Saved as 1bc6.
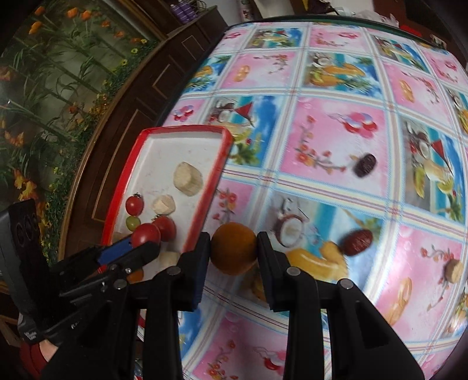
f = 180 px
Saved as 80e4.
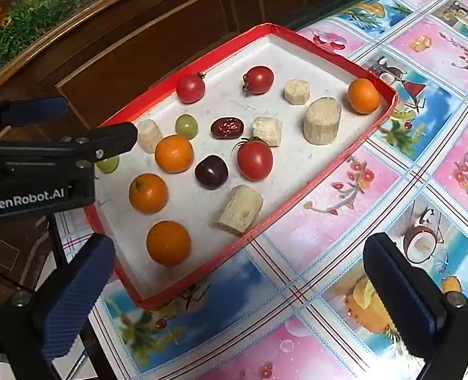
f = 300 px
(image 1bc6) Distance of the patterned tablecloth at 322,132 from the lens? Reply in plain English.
18.5 centimeters, roughly.
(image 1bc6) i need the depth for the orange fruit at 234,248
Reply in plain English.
The camera is 10.8 centimeters from the orange fruit at 234,248.
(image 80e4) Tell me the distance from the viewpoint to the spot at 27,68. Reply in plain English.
Roughly 66.3 centimeters from the viewpoint.
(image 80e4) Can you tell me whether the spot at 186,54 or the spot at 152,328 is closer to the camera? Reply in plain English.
The nearer one is the spot at 152,328.
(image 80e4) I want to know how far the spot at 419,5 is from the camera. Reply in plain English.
The camera is 34.3 centimeters from the spot at 419,5.
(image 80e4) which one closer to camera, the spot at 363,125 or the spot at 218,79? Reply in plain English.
The spot at 363,125 is nearer the lens.
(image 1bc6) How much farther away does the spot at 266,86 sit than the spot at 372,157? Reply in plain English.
Around 10.9 centimeters, I think.
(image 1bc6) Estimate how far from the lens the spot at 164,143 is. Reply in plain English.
I'd estimate 30.1 centimeters.
